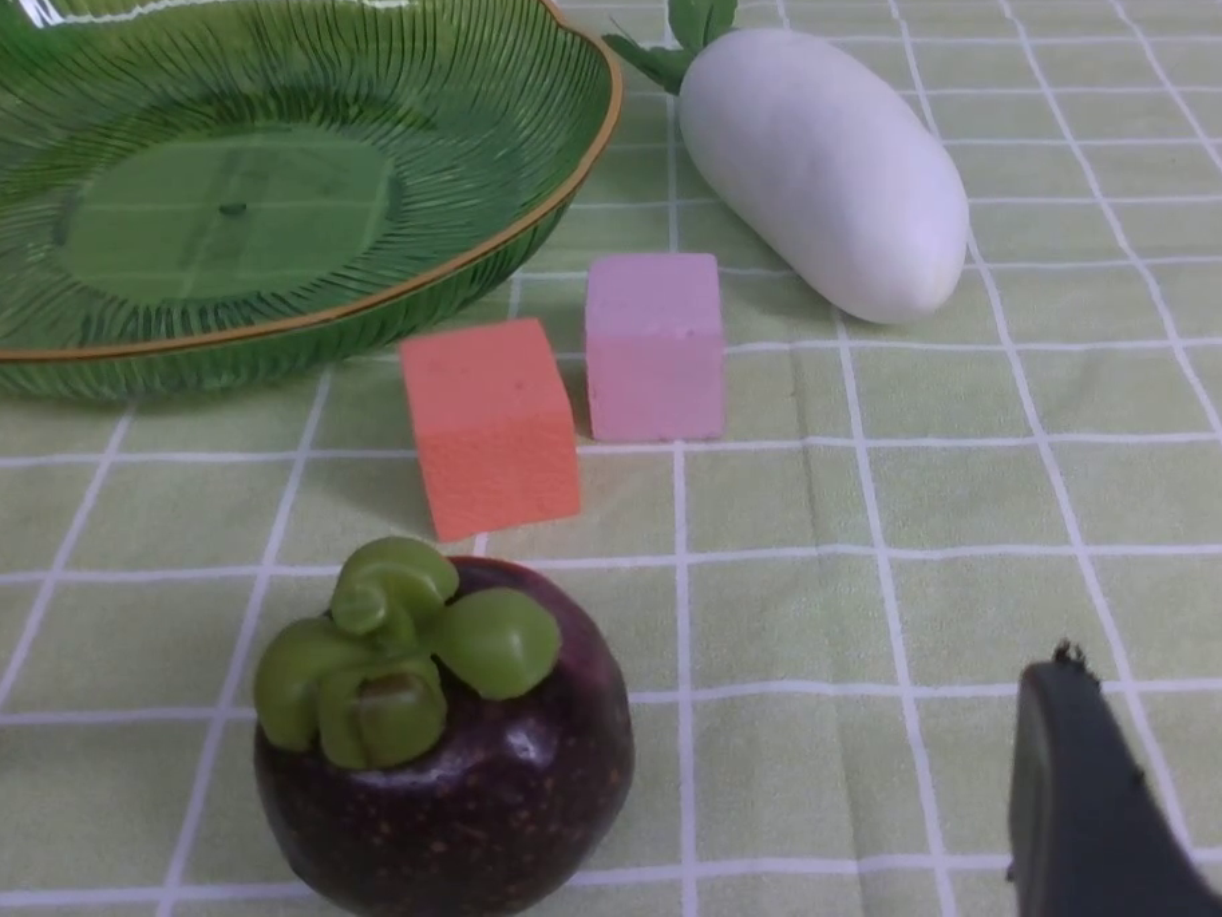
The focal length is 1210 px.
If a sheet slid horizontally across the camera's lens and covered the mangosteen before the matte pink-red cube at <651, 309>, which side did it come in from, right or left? left
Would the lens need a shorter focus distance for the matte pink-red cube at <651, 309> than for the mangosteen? no
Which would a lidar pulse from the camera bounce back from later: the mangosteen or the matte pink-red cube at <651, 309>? the matte pink-red cube
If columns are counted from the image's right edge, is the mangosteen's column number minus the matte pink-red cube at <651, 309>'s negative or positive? positive
